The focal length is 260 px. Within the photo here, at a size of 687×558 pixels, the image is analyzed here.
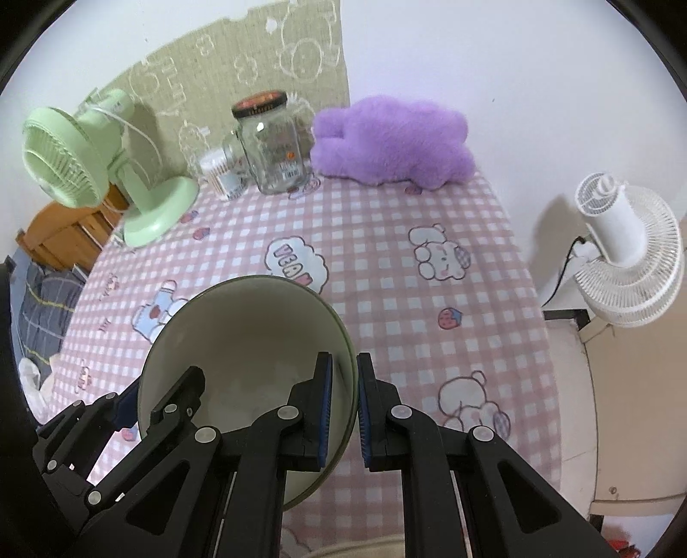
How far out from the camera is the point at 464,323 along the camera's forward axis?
22.7 cm

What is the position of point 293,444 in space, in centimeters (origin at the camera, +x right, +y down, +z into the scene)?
(-1.4, 4.4, 6.8)

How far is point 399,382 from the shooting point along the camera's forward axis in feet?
0.683

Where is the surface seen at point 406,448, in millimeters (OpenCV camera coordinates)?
(19, 45, 66)

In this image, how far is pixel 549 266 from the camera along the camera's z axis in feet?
1.973

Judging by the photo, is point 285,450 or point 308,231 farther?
point 308,231

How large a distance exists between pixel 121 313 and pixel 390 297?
1.187 ft

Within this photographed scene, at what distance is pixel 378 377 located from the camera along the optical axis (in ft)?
0.697

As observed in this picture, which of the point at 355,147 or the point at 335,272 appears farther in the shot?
the point at 355,147

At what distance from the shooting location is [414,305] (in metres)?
0.243

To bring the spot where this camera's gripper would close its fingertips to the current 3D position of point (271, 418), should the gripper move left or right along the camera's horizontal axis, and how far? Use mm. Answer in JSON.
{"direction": "left", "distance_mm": 23}

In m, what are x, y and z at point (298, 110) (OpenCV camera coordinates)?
(-0.066, -0.286, 0.334)

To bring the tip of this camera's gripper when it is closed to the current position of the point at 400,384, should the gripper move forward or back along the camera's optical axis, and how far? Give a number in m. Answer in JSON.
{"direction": "forward", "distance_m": 0.077}

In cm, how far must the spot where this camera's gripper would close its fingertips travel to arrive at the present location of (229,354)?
7.6

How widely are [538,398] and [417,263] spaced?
0.185m

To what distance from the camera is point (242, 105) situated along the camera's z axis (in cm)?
24.9

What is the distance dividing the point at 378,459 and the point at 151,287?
0.359m

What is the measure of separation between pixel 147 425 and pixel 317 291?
195 millimetres

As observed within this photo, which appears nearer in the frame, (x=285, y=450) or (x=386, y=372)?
(x=285, y=450)

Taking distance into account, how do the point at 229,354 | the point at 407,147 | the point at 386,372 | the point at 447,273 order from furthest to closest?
the point at 407,147 > the point at 447,273 > the point at 386,372 > the point at 229,354

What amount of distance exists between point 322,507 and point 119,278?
42.5 cm

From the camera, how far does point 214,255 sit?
0.307 metres

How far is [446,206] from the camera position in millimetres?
308

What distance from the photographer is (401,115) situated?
0.272m

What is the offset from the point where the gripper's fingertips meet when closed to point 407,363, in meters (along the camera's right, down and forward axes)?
(0.055, 0.023, 0.086)

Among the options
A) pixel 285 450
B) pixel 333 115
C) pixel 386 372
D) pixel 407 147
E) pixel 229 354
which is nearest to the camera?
pixel 285 450
